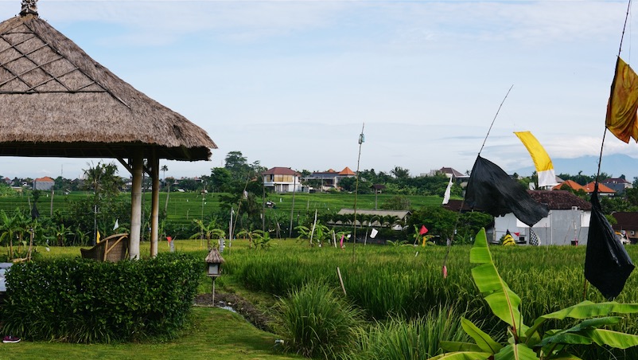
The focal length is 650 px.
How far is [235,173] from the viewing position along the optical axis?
56702 millimetres

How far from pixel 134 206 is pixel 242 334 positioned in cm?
213

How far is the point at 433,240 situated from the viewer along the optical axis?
30.3m

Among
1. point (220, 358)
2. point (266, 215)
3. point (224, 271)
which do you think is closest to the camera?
point (220, 358)

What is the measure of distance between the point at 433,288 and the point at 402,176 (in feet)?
162

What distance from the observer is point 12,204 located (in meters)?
35.3

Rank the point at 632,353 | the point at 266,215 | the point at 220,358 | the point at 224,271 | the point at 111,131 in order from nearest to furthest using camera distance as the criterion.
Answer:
the point at 632,353, the point at 220,358, the point at 111,131, the point at 224,271, the point at 266,215

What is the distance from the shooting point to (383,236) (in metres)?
30.7

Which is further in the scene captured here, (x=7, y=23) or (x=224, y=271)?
(x=224, y=271)

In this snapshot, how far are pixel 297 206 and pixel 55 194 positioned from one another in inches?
673

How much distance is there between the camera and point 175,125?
8442 millimetres

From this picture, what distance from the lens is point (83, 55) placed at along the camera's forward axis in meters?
8.82

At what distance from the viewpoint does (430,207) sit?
3053 cm

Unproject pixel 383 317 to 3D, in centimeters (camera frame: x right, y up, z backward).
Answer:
(85, -179, -844)

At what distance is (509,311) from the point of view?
460 cm

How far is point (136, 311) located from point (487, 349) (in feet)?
13.8

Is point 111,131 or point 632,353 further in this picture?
point 111,131

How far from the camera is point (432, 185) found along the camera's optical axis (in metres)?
52.2

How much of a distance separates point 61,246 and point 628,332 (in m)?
20.3

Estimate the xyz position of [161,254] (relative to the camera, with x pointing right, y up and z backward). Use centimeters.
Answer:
(-203, -96, -834)

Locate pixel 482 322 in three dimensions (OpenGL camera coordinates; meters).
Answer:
(1.87, -1.63, -7.40)

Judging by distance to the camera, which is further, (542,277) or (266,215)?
(266,215)

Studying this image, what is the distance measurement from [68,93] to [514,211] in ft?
19.2
